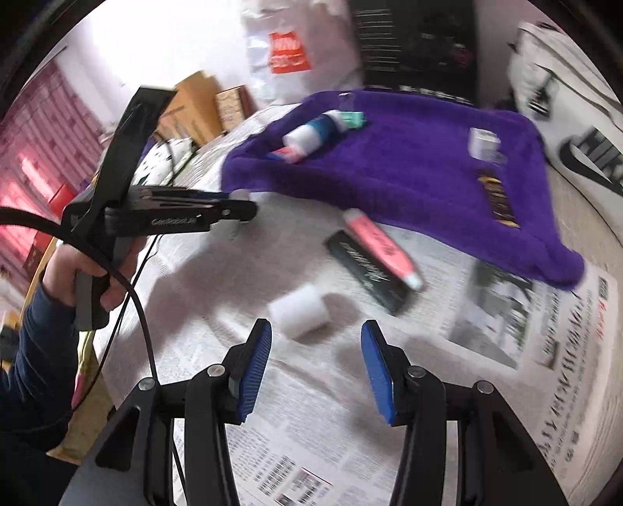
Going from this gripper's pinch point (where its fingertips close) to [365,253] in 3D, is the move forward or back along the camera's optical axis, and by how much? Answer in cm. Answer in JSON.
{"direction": "forward", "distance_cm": 4.7}

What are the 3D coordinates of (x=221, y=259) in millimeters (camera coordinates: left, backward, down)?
(95, -226, -6)

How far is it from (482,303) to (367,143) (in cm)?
22.1

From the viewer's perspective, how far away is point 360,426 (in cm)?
12.2

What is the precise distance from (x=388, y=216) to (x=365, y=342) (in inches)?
4.60

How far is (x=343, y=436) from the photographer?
121 mm

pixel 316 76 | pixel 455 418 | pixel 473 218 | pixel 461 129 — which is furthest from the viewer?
pixel 316 76

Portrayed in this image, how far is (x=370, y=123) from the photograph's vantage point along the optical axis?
287 millimetres

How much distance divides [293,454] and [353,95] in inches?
16.86

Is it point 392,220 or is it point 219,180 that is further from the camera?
point 219,180

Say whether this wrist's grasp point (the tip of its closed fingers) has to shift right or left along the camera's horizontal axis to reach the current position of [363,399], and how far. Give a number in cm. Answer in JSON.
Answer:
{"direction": "right", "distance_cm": 2.8}

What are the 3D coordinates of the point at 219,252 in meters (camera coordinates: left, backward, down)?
(0.101, -0.232, -0.013)

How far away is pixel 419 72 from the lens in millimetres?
272

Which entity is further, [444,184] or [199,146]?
[199,146]

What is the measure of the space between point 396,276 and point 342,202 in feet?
0.287

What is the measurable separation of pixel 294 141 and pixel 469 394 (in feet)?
0.932

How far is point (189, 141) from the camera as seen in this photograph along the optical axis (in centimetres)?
98.9

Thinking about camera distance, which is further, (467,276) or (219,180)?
(219,180)

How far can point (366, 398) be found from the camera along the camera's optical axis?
0.131 meters

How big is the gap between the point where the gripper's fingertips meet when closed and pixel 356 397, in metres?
0.052

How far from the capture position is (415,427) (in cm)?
5.1

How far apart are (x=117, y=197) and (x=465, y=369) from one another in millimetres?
261

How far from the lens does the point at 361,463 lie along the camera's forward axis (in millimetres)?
108

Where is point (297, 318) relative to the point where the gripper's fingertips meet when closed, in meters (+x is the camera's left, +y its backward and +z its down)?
(0.014, -0.023, -0.002)

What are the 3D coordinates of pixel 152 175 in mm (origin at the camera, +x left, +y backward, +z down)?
(838, -950, -460)

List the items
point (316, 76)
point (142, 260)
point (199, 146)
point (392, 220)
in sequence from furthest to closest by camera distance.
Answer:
point (199, 146) > point (316, 76) > point (142, 260) > point (392, 220)

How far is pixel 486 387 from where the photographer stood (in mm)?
62
